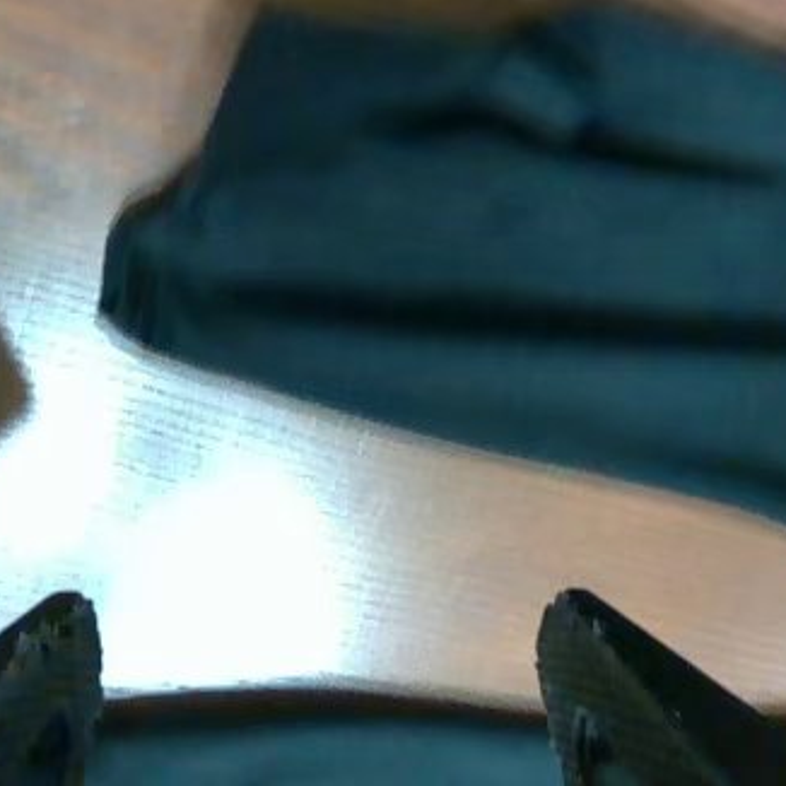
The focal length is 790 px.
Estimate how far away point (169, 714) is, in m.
0.25
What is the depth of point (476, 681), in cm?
26.1
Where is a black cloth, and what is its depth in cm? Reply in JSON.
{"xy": [608, 244], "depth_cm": 21.8}
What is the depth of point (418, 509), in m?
0.24
